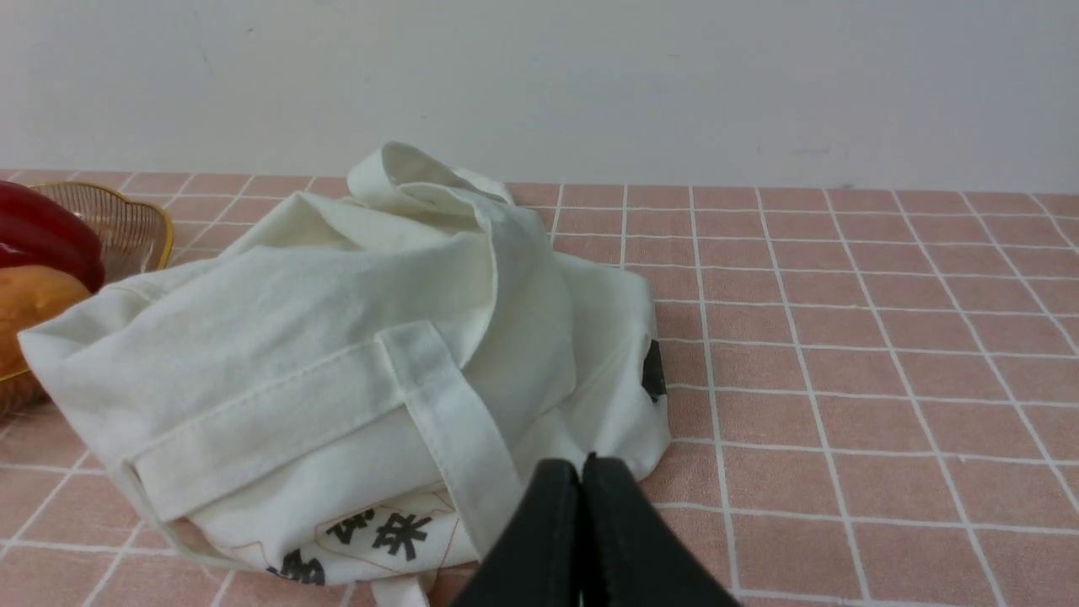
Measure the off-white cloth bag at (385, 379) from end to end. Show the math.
Real size ≈ 22.6 cm
Edges: (139, 513), (598, 264)
Apparent size = √((598 − 139)² + (513 − 264)²) = 522 px
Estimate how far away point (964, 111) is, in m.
0.510
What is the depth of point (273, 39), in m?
0.521
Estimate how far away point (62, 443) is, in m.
0.354
